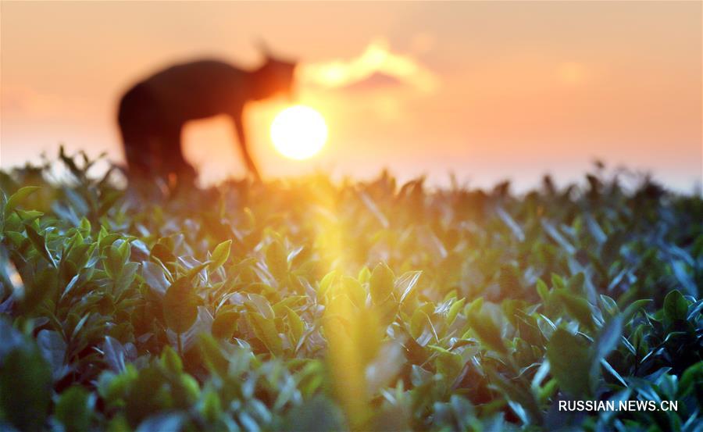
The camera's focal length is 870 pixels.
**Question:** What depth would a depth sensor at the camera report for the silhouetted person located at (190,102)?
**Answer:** 4.31 meters

